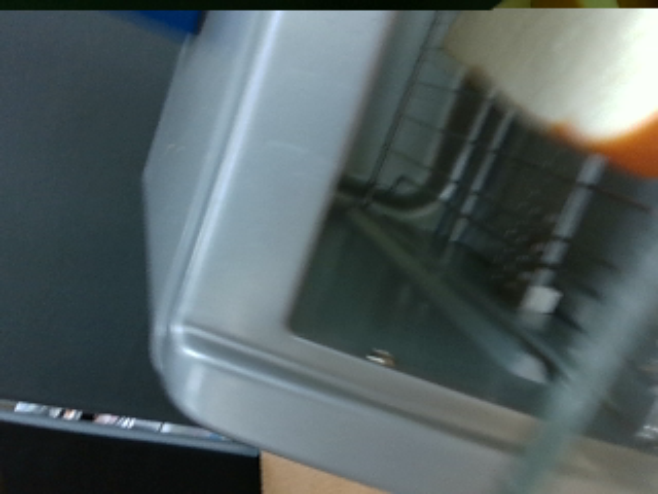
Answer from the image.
Looking through the camera, point [453, 332] is about 19.6 cm away.
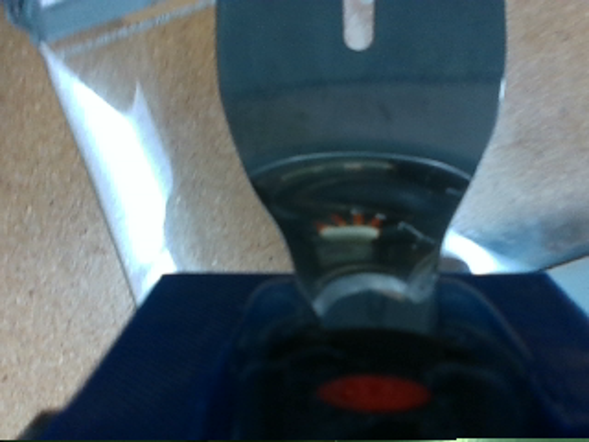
Looking through the camera, point [501, 205] is about 26.0 cm away.
